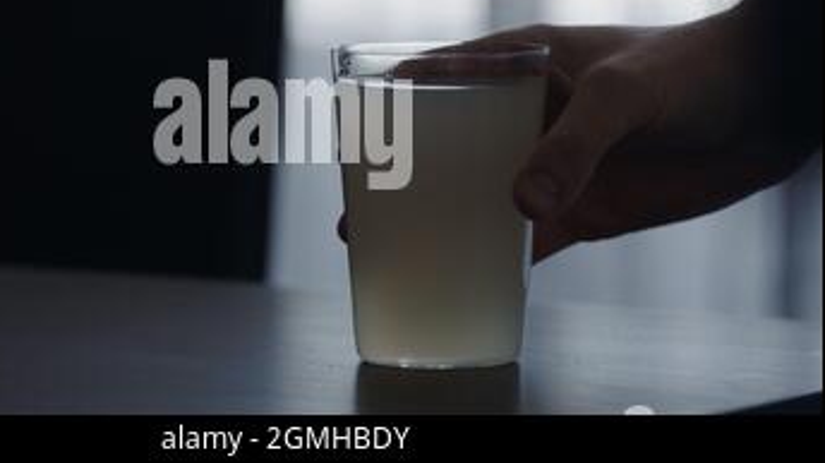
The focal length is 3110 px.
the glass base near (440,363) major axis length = 2.4 inches.
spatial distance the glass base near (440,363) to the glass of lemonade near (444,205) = 2.5 inches.
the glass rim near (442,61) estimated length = 3.3 inches.
